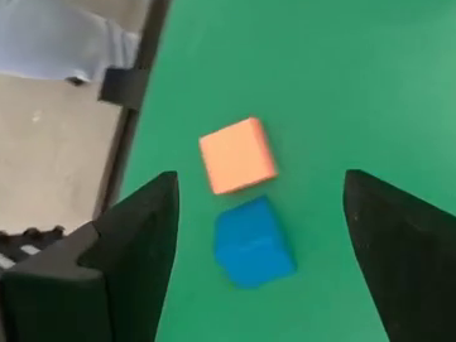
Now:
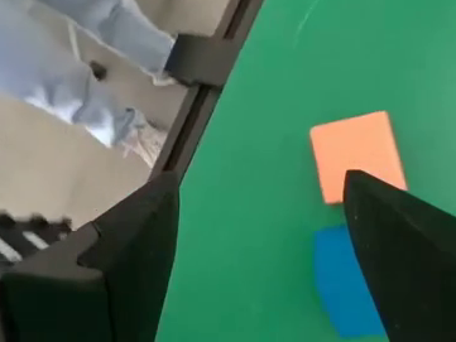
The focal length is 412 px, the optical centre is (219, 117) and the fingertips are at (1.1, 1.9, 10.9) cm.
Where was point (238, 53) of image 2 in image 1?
[148, 80]
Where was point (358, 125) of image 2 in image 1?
[232, 132]
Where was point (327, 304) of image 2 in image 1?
[224, 268]
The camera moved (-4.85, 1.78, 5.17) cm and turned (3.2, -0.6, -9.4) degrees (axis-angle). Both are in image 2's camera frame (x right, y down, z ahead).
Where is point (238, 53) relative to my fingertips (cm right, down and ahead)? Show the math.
Match in image 1: (148, 80)
Lens distortion: small
With the camera's turn undone = (148, 80) rotated by (-3.2, 0.6, 9.4) degrees = (158, 92)
Shift in x = 158 - 238 = -80 px
Pixels from centre = 158 - 219 = -61 px
Depth = (focal length · move right - pixels from centre · move ahead) / shift = (412 · (-4.85) - (-61) · 5.17) / (-80) = (-1998.2 - (-315.37)) / (-80) = -1682.83 / (-80) = 21.0 cm
Right of the camera = (x - centre x) · depth / focal length = (238 - 219) · 21.0 / 412 = 1.0 cm
Down from the camera = (y - centre y) · depth / focal length = (53 - 117) · 21.0 / 412 = -3.3 cm
From the fingertips = (right, down, depth) - fingertips = (1.0, -3.3, 21.0) - (1.1, 1.9, 10.9) = (-0.1, -5.2, 10.1) cm
Is that point where the fingertips would close? no
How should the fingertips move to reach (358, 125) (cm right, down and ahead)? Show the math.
Match in image 1: (232, 132)
Lens distortion: small
With the camera's turn undone = (232, 132) rotated by (-3.2, 0.6, 9.4) degrees = (232, 157)
Shift in x = 232 - 358 = -126 px
Pixels from centre = 232 - 219 = 13 px
Depth = (focal length · move right - pixels from centre · move ahead) / shift = (412 · (-4.85) - 13 · 5.17) / (-126) = (-1998.2 - 67.21) / (-126) = -2065.41 / (-126) = 16.4 cm
Right of the camera = (x - centre x) · depth / focal length = (358 - 219) · 16.4 / 412 = 5.5 cm
Down from the camera = (y - centre y) · depth / focal length = (125 - 117) · 16.4 / 412 = 0.3 cm
From the fingertips = (right, down, depth) - fingertips = (5.5, 0.3, 16.4) - (1.1, 1.9, 10.9) = (4.4, -1.6, 5.5) cm
Is that point where the fingertips would close? no
